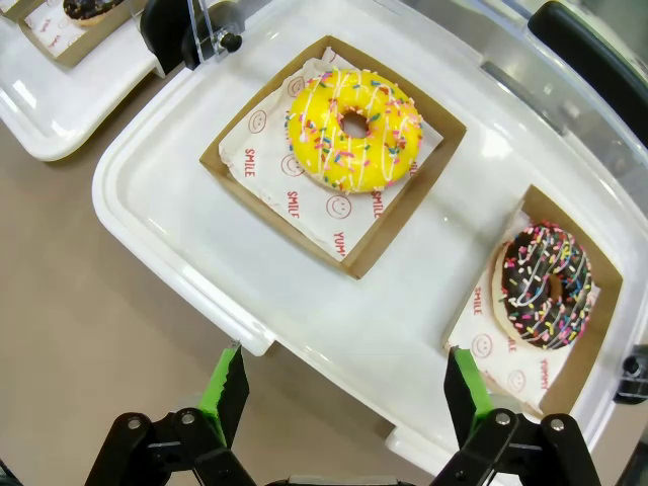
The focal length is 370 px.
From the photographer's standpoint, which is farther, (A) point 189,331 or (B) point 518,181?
(B) point 518,181

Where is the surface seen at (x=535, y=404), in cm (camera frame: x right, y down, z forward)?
(16.8, 12.2, 24.3)

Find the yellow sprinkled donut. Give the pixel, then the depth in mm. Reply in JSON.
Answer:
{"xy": [354, 131], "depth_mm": 250}

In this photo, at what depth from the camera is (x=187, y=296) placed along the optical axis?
21.6 centimetres

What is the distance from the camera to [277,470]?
0.23 m

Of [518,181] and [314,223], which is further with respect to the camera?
[518,181]

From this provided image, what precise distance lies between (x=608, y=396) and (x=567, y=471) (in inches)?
10.52

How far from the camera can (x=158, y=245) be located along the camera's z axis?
223 millimetres

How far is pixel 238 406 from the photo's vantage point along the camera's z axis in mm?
123

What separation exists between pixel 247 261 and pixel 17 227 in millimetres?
213

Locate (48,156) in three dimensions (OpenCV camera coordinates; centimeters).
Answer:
(-21.7, -7.5, 22.3)

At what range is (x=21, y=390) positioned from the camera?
0.697 ft

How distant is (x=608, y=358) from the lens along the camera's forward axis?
0.815 feet

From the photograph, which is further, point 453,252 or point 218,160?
point 453,252

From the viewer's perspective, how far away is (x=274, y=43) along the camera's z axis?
10.74 inches

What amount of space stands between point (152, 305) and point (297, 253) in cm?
11.0

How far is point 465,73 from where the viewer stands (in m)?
0.29

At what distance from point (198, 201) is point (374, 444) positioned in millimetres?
213
